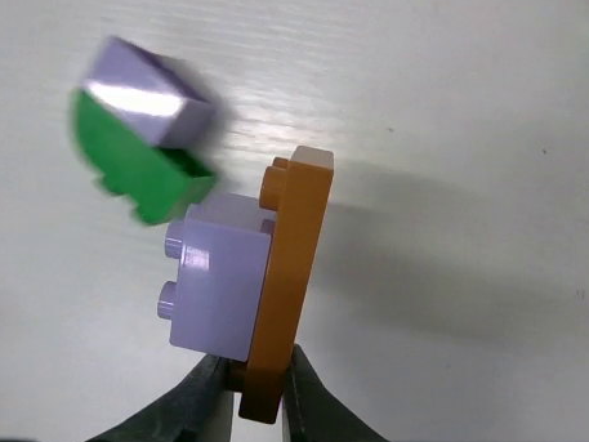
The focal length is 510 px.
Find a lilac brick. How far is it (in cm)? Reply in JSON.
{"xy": [129, 81], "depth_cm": 15.8}
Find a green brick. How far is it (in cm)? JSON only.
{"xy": [164, 179], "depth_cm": 16.3}
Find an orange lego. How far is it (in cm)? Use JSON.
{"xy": [295, 188], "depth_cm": 10.1}
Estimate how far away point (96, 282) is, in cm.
21.2
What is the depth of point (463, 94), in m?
0.17
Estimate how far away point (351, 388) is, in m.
0.20
